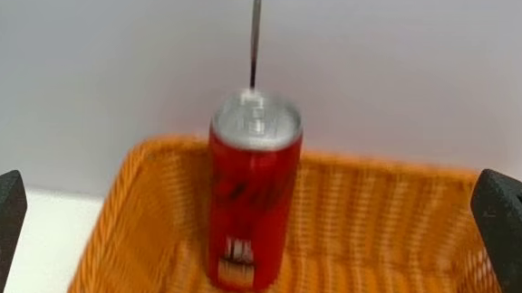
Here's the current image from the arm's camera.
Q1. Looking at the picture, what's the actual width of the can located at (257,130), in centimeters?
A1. 5.1

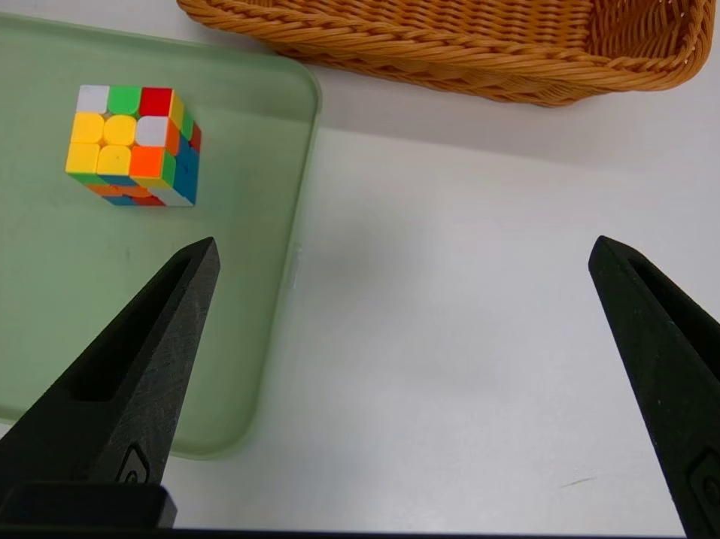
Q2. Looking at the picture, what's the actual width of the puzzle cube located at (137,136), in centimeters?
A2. 7.6

